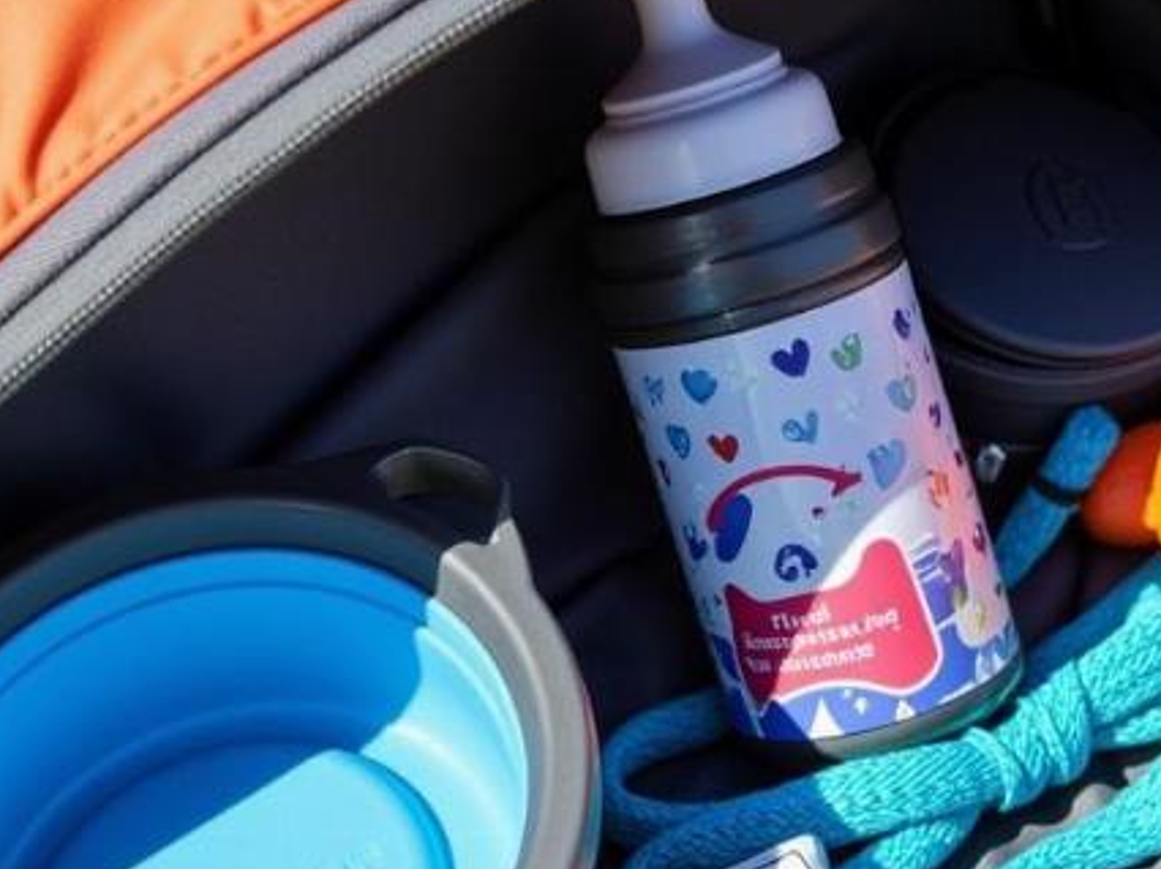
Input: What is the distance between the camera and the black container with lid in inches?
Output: 29.8 inches
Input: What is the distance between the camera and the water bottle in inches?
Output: 26.9 inches
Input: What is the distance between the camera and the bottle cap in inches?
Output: 26.5 inches
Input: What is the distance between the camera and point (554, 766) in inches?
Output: 24.8 inches
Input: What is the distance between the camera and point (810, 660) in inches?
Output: 27.8 inches
